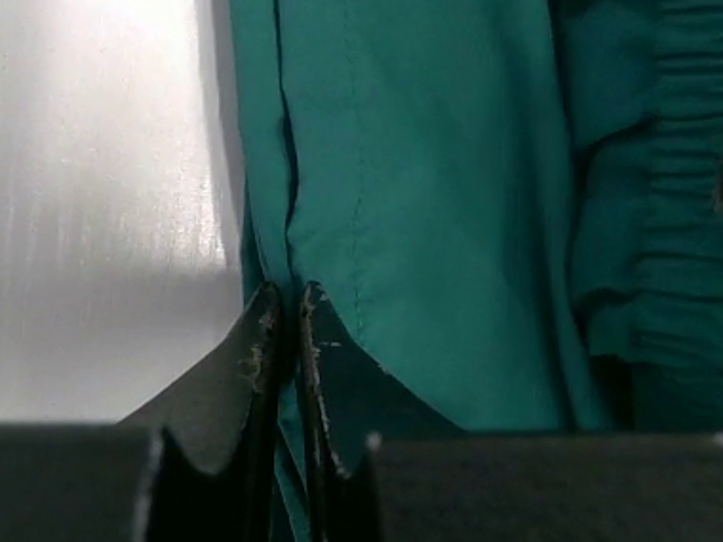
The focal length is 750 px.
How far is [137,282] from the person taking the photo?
0.451ft

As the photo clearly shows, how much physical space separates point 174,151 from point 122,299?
3.0cm

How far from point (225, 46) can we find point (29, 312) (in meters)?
0.063

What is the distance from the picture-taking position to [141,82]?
13.4 centimetres

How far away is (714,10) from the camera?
155 mm

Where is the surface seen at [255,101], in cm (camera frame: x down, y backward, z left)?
(-3.3, -14.0, 2.1)

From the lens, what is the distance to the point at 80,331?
0.133m

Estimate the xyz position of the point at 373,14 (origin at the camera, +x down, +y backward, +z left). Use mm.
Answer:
(-52, -147, -2)

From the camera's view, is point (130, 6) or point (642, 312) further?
point (642, 312)

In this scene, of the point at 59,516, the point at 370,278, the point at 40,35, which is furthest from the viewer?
the point at 370,278

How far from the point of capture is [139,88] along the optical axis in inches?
5.27

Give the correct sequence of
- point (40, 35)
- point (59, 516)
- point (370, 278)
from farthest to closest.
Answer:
point (370, 278) > point (40, 35) > point (59, 516)

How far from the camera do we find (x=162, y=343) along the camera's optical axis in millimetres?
141

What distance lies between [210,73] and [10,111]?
38mm

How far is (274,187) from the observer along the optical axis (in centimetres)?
14.2

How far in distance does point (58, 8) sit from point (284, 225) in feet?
0.188

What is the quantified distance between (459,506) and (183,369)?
118 mm

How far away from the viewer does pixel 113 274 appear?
0.135 m

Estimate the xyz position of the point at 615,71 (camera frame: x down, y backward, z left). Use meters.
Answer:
(-0.045, -0.169, -0.057)

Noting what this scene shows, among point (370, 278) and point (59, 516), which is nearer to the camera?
point (59, 516)

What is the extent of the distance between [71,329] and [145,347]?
0.014 m

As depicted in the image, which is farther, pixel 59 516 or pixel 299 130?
pixel 299 130

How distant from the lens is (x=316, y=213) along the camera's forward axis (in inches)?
5.70
